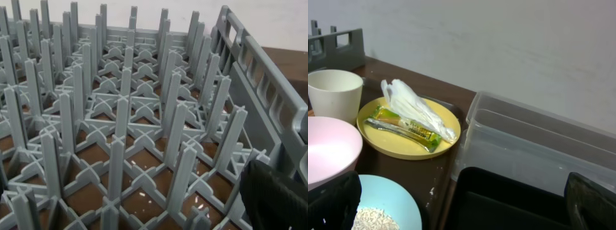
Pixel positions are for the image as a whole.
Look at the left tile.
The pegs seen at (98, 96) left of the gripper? yep
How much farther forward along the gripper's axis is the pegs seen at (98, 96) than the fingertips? about 25.1 centimeters
